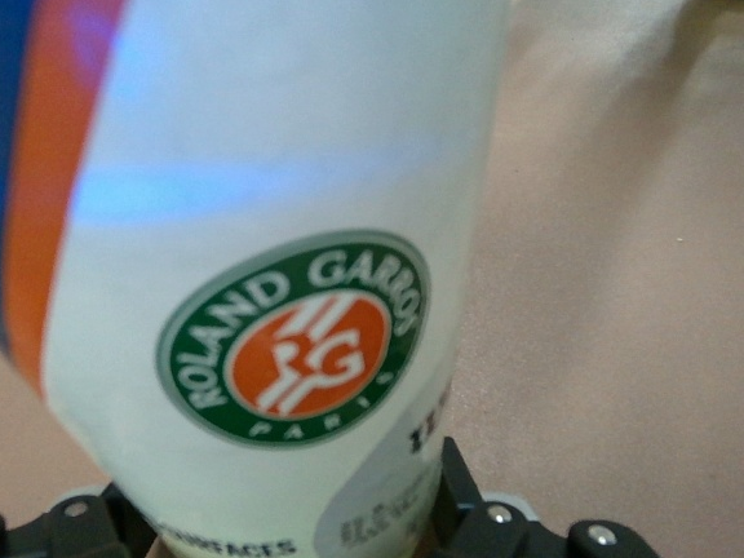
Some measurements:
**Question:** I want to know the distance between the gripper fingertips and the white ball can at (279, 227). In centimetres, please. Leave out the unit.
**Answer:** 12.8

